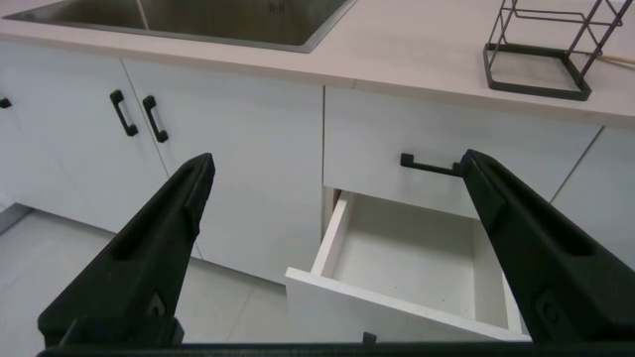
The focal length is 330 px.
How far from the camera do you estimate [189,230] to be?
0.107 metres

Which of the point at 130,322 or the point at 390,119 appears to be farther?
the point at 390,119

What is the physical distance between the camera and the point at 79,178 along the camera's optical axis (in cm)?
88.6

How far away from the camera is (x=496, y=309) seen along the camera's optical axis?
0.538 metres

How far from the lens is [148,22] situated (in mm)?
985

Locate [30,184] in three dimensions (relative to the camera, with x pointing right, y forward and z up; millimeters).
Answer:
(-869, 997, -3)

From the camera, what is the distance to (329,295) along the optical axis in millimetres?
487

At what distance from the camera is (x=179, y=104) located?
0.606 m

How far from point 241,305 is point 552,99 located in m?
0.881

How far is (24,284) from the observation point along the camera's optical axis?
1023 mm

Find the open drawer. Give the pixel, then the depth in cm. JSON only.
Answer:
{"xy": [407, 288], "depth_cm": 65.9}

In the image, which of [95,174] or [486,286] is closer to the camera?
[486,286]

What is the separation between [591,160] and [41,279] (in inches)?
55.76

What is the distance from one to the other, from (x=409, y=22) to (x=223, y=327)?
0.900 m

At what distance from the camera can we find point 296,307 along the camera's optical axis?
54.2cm

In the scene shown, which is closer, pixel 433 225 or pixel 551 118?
pixel 551 118

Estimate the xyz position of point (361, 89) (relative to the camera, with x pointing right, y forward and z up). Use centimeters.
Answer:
(6.6, 46.3, 13.4)

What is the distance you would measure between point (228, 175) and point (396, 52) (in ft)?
1.323
